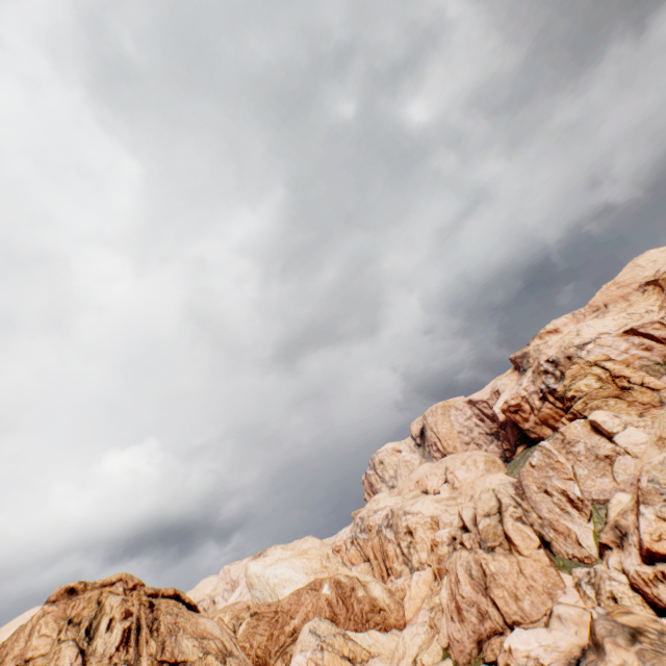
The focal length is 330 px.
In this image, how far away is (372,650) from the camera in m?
42.9

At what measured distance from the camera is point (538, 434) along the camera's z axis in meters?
79.1

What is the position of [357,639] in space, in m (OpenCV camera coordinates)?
(3.24, 40.64, 44.16)

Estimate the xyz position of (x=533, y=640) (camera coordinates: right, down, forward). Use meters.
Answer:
(13.39, 20.56, 22.27)

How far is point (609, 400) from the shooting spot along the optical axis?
1190 inches

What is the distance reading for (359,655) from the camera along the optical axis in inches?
1588

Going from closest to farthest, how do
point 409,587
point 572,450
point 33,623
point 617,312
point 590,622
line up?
point 590,622, point 572,450, point 33,623, point 409,587, point 617,312

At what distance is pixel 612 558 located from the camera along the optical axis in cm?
2239

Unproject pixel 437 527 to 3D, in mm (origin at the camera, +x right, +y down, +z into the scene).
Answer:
(21729, 40323, 69188)

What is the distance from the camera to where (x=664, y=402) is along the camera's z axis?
91.7 ft

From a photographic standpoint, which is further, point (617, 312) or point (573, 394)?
point (617, 312)

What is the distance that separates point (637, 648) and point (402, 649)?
2820 centimetres

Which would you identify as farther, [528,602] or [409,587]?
[409,587]

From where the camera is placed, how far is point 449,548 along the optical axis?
34.1 m

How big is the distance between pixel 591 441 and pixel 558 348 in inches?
2239

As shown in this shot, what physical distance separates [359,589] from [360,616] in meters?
4.26

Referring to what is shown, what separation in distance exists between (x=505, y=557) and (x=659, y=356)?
2184 centimetres

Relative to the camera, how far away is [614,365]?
3111 centimetres

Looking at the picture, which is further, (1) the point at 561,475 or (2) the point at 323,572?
(2) the point at 323,572

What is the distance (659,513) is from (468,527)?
53.6 feet

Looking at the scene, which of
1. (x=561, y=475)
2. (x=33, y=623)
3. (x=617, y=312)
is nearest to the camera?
(x=561, y=475)

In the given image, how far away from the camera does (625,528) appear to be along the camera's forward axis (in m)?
22.6

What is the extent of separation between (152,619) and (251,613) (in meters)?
18.4
